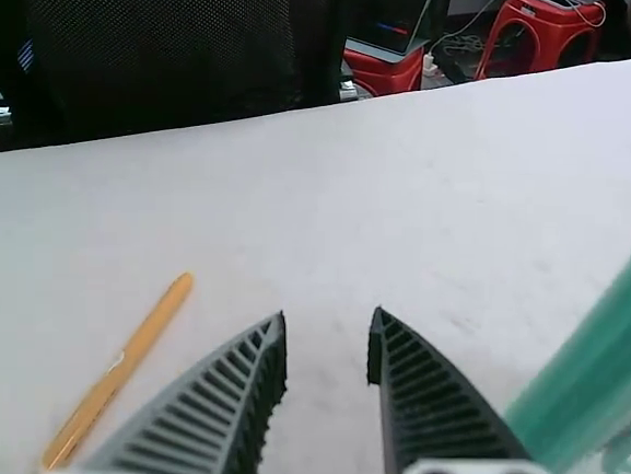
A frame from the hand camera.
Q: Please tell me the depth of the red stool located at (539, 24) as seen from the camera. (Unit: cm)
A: 161.5
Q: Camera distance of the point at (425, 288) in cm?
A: 31.3
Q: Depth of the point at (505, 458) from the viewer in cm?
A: 7.9
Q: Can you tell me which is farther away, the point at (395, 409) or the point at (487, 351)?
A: point at (487, 351)
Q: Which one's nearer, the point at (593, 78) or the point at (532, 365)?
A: point at (532, 365)
